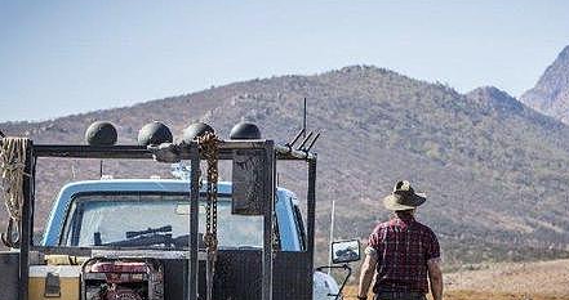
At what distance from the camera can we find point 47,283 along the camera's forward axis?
1468cm

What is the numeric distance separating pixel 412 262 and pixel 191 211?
559 cm

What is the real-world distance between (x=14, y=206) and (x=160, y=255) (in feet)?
3.83

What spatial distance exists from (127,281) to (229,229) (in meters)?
2.95

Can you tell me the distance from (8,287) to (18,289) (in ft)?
0.23

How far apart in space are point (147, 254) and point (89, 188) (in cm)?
257

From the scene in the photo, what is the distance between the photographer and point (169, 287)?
49.6 ft

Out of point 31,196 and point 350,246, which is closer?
point 31,196

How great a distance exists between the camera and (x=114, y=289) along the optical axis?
1467 cm

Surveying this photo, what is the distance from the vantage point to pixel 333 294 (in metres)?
19.1

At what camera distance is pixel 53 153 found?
1565 centimetres

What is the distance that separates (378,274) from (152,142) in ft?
14.1

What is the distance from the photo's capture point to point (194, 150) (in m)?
14.7

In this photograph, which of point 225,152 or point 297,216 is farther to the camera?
point 297,216

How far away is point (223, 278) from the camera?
1538 cm

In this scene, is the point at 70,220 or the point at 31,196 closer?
the point at 31,196

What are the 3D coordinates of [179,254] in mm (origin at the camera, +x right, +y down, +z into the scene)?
(-665, 665, 15685)

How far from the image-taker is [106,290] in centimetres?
1467

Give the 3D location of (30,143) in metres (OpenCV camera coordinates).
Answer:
(-1.52, -0.04, 14.80)

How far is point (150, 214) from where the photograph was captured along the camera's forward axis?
58.6 feet

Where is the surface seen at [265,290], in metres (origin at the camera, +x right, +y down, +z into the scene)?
(-0.11, 0.81, 14.13)
